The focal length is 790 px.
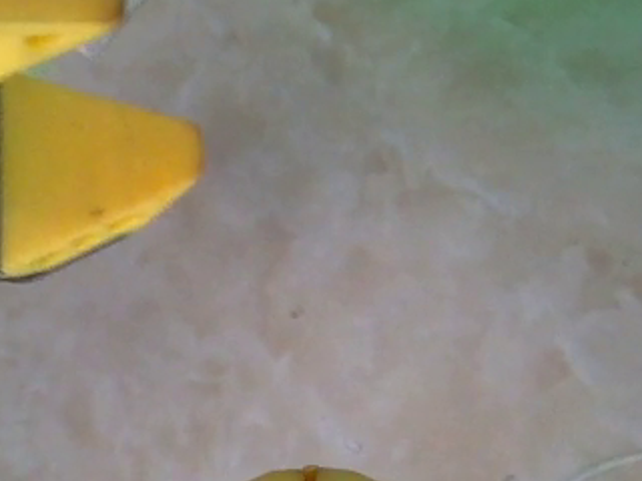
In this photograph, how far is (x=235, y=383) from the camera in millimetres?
304

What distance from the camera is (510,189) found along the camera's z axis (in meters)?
0.282

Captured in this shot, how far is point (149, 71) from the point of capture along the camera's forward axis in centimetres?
40.9

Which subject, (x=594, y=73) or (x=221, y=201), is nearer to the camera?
(x=594, y=73)

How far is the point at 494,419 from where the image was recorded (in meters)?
0.252

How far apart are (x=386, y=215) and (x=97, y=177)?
0.409ft

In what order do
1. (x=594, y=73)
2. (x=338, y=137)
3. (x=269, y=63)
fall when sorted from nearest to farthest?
(x=594, y=73) < (x=338, y=137) < (x=269, y=63)

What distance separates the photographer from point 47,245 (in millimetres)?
210

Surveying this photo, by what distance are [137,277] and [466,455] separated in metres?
0.170

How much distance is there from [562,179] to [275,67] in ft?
0.496

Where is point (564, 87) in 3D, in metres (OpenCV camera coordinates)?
(0.089, -0.056, 0.289)

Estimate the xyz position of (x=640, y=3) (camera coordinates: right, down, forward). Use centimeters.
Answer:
(11.7, -8.7, 28.7)

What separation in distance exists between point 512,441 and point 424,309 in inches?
2.17

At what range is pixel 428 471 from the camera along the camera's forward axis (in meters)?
0.255

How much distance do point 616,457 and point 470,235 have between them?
0.292 feet

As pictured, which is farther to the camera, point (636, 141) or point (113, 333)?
point (113, 333)

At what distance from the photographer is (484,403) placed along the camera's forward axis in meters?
0.255

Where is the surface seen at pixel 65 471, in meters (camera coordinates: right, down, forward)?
(-0.106, 0.096, 0.326)

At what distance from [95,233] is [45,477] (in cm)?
16.3

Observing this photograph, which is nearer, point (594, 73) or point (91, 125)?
point (91, 125)

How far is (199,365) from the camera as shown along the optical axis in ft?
1.034

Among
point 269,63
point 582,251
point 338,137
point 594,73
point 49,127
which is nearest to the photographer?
point 49,127

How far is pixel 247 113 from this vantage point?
14.24 inches
